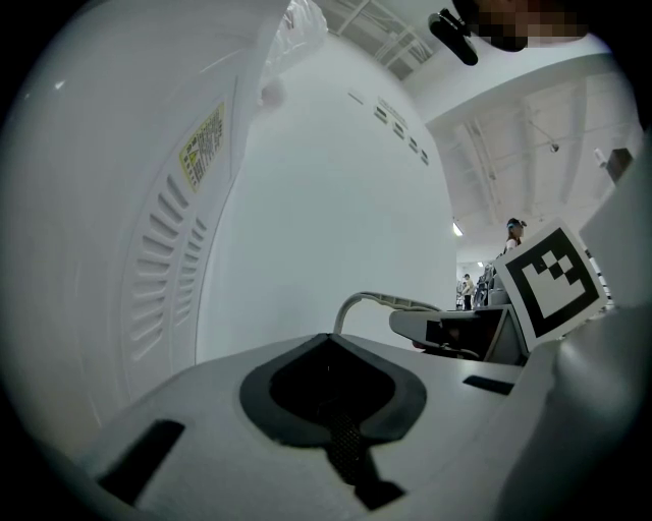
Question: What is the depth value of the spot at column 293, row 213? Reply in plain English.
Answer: From the lens, the spot at column 293, row 213 is about 0.31 m away.

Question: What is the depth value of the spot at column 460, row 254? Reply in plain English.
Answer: From the lens, the spot at column 460, row 254 is about 4.90 m away.

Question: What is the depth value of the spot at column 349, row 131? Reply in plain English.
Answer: From the lens, the spot at column 349, row 131 is about 0.43 m away.

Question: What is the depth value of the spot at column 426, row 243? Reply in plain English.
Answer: From the lens, the spot at column 426, row 243 is about 0.60 m away.

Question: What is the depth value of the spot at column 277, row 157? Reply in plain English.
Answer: From the lens, the spot at column 277, row 157 is about 0.30 m away.

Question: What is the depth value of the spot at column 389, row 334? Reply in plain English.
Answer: From the lens, the spot at column 389, row 334 is about 0.43 m away.

